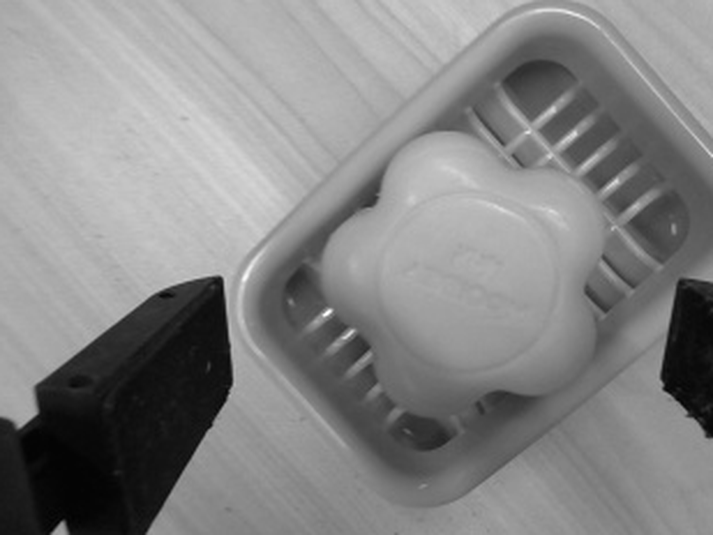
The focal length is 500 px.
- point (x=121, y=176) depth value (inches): 6.7
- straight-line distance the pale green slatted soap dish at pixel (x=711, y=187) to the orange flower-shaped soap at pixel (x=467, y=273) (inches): 2.7
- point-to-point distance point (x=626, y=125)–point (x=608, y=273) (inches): 1.6
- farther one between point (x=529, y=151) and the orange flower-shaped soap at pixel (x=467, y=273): point (x=529, y=151)
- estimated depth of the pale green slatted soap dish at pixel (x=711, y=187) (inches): 4.6
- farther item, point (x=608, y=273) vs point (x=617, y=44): point (x=608, y=273)
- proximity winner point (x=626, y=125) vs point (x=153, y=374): point (x=153, y=374)
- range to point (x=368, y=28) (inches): 6.0
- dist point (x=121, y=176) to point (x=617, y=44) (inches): 6.0
